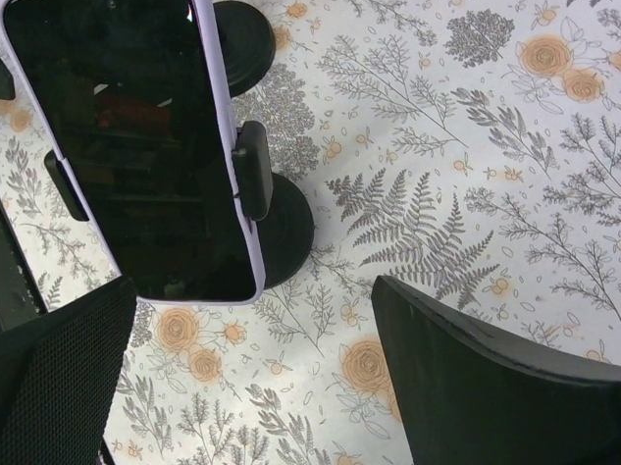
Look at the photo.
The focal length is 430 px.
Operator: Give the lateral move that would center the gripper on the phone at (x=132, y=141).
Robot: It's 4.7 cm left.
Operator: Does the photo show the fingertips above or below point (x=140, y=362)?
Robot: The fingertips appear above point (x=140, y=362) in the photo.
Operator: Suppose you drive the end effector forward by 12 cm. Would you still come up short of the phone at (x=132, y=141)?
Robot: no
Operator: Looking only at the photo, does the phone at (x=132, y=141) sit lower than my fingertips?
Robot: No.
